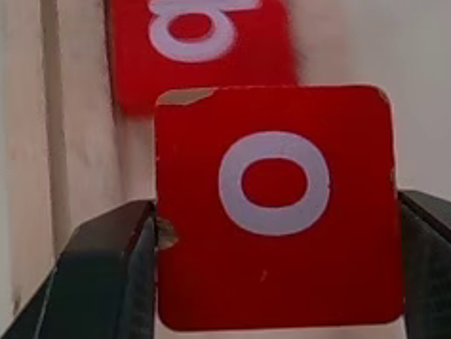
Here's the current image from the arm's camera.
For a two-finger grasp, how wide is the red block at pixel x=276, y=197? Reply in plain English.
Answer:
Around 1.2 in, I'd say.
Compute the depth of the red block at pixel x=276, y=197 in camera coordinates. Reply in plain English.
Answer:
Roughly 3.8 in.
